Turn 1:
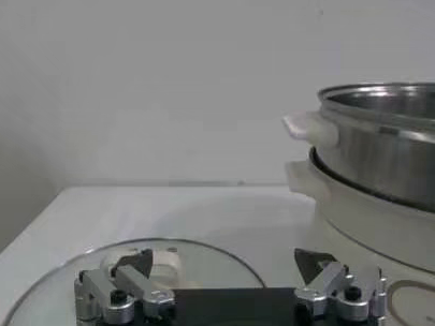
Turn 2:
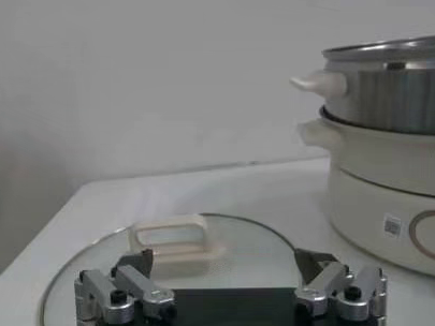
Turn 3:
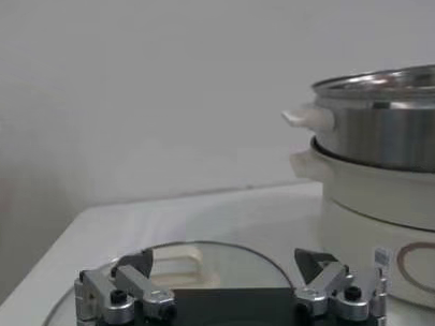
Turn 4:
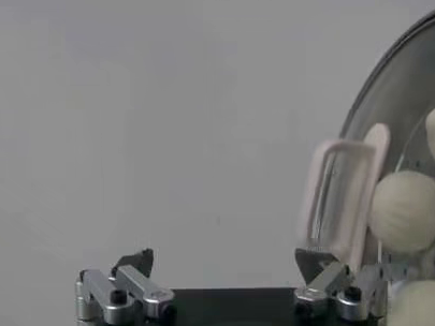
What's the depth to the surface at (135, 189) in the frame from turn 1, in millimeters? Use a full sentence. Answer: The surface at (135, 189) in the frame from turn 1 has a depth from the camera of 699 millimetres.
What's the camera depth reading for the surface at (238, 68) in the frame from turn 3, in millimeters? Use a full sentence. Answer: The surface at (238, 68) in the frame from turn 3 sits 685 millimetres from the camera.
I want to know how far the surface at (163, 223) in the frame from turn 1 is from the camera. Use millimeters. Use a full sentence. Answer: The surface at (163, 223) in the frame from turn 1 has a depth from the camera of 568 millimetres.
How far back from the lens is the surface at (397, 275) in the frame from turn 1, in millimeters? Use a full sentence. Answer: Looking through the camera, the surface at (397, 275) in the frame from turn 1 is about 311 millimetres away.
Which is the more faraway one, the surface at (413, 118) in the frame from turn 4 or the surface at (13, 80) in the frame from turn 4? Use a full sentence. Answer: In terms of distance to the camera, between the surface at (413, 118) in the frame from turn 4 and the surface at (13, 80) in the frame from turn 4 the larger belongs to the surface at (13, 80) in the frame from turn 4.
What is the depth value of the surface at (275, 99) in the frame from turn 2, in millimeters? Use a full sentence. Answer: Relative to the camera, the surface at (275, 99) in the frame from turn 2 sits at a depth of 700 millimetres.
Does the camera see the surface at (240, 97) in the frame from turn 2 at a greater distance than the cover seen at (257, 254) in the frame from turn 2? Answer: Yes.
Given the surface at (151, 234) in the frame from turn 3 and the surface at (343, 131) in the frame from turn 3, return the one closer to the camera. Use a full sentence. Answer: Between the surface at (151, 234) in the frame from turn 3 and the surface at (343, 131) in the frame from turn 3, the one more in the foreground is the surface at (343, 131) in the frame from turn 3.
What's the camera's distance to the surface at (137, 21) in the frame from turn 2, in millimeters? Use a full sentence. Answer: The distance between the lens and the surface at (137, 21) in the frame from turn 2 is 652 millimetres.
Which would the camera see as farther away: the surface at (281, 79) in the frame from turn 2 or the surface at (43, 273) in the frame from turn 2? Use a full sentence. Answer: For the surface at (281, 79) in the frame from turn 2 versus the surface at (43, 273) in the frame from turn 2, the deeper object is the surface at (281, 79) in the frame from turn 2.
